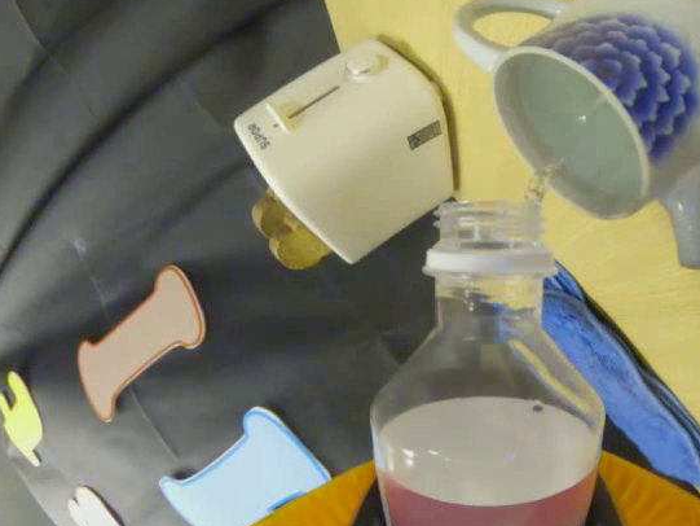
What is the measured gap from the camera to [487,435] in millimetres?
81

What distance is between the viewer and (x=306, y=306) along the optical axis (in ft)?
1.751

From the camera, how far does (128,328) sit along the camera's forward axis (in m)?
0.603

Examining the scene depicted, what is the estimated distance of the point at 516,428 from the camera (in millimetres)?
80

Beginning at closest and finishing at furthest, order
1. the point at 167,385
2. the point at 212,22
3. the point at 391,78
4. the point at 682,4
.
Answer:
1. the point at 682,4
2. the point at 391,78
3. the point at 212,22
4. the point at 167,385

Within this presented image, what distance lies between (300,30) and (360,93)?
26.4 centimetres

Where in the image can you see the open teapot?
[634,109]

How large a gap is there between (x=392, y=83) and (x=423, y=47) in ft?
0.139

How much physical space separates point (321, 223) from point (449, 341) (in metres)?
0.287

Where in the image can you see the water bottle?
[488,452]

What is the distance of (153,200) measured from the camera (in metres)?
0.477

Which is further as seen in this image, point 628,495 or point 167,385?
point 167,385

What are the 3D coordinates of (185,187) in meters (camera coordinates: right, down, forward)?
(-0.210, -0.104, 0.479)

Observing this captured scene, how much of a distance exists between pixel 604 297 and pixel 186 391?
557mm

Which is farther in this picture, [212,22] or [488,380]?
[212,22]

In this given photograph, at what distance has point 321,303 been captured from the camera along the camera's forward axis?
53.2cm

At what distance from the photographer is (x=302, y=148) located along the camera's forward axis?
0.312 metres

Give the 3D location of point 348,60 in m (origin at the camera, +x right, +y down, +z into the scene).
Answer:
(-0.014, -0.198, 0.322)

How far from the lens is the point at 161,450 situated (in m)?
0.542
